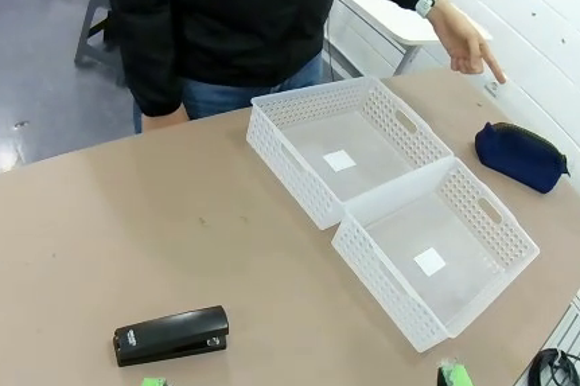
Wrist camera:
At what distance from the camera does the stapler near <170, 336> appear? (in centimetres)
46.4 centimetres
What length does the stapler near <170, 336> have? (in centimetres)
11.5 centimetres
